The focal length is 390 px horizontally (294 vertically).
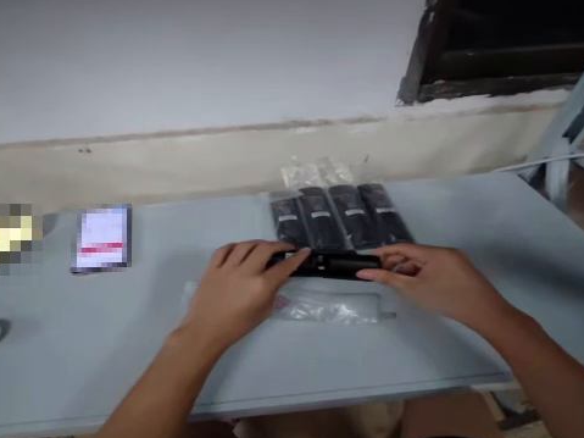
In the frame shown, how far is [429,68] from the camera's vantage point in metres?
0.613

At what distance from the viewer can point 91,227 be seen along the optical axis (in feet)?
1.950

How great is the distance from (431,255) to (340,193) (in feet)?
0.854

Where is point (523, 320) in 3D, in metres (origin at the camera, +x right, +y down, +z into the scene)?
(0.208, 0.120, 0.385)

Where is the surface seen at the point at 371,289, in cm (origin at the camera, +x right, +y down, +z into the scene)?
(9.6, 11.4, 51.1)

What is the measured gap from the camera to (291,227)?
57.3cm

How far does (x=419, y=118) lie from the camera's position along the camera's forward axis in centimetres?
64.3

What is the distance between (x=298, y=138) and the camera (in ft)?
2.110

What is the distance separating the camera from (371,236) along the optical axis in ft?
1.837

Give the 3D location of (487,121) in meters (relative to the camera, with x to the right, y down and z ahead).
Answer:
(0.322, -0.220, 0.666)

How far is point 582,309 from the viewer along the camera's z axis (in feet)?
1.629

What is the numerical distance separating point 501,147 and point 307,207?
381mm

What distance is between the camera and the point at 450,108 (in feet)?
2.109

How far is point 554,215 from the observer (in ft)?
2.043

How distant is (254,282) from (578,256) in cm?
43.4
